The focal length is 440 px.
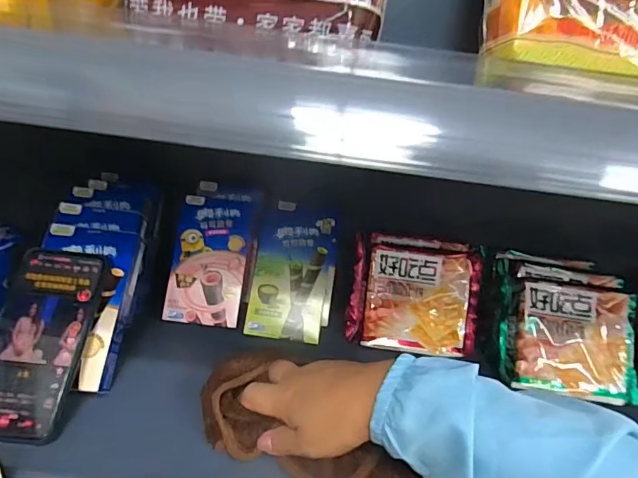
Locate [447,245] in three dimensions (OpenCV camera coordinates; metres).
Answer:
(0.164, 0.009, 0.563)

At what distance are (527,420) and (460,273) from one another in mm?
266

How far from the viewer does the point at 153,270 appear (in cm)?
55.3

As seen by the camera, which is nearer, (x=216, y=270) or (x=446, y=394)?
(x=446, y=394)

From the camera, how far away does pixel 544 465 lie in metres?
0.246

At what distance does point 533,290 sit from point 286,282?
0.277m

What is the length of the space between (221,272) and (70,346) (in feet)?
0.592

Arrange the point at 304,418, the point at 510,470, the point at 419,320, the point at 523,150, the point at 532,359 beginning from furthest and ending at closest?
the point at 419,320
the point at 532,359
the point at 304,418
the point at 523,150
the point at 510,470

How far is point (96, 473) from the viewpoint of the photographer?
352 mm

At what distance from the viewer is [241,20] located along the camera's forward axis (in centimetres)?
28.5

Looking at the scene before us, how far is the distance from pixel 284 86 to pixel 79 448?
0.327 m

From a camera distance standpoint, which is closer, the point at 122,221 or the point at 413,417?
the point at 413,417

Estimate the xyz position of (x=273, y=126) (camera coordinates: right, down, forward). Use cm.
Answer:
(-3.0, -7.6, 30.0)

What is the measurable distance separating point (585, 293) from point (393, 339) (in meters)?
0.219

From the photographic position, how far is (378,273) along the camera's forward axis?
0.524 m

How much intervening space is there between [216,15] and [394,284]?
344 millimetres

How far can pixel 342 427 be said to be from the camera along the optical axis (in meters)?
0.307

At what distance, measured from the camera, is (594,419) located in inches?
10.35

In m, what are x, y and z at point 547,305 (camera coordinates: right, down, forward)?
(0.253, 0.074, 0.485)

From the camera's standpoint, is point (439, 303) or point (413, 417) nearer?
point (413, 417)

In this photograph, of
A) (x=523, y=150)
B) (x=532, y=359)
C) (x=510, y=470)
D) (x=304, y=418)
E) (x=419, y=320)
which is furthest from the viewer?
(x=419, y=320)

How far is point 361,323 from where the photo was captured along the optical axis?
53.1 centimetres

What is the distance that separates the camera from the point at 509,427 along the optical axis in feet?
0.862
